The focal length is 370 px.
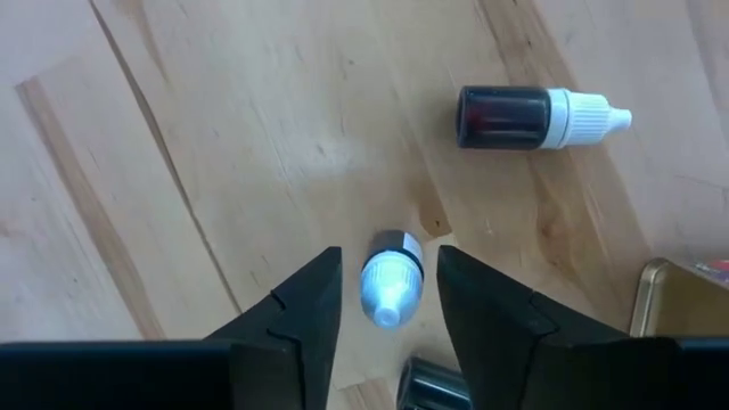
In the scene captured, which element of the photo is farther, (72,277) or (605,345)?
(72,277)

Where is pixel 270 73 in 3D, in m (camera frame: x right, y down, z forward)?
(-0.032, -0.045, 0.127)

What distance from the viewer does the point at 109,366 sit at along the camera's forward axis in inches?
1.34

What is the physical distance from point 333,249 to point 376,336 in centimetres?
5.3

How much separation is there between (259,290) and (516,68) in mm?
119

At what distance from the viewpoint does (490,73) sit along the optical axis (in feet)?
0.391

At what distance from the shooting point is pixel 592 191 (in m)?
0.121

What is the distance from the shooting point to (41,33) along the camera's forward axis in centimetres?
13.4

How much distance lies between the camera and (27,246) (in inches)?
5.90

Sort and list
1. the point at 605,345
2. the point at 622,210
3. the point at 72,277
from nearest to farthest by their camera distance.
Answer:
the point at 605,345 → the point at 622,210 → the point at 72,277

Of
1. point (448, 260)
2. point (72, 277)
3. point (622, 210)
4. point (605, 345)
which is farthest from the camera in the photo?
point (72, 277)

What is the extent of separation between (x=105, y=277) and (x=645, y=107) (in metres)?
0.204

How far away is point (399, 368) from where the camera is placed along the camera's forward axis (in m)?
0.139

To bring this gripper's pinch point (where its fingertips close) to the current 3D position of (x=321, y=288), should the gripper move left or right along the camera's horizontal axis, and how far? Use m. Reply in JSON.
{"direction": "left", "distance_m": 0.019}

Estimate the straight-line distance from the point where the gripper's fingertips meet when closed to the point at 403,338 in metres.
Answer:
0.042

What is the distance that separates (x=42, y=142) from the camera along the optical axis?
0.142m

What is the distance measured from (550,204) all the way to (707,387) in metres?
0.093

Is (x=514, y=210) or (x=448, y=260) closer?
(x=448, y=260)

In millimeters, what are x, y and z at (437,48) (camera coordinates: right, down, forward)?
(24, -50, 120)

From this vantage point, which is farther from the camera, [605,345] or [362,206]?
[362,206]

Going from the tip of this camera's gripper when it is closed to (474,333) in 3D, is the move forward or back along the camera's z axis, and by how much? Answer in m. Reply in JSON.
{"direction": "back", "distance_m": 0.026}

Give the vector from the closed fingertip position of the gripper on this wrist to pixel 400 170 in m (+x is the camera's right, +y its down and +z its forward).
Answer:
(0.002, -0.030, 0.018)

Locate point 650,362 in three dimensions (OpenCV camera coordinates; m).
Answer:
(0.032, 0.017, 0.040)

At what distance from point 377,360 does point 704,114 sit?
0.135 m

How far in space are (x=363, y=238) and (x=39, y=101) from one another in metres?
0.133

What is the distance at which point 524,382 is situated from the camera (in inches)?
2.53

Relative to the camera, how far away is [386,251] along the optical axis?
106 mm
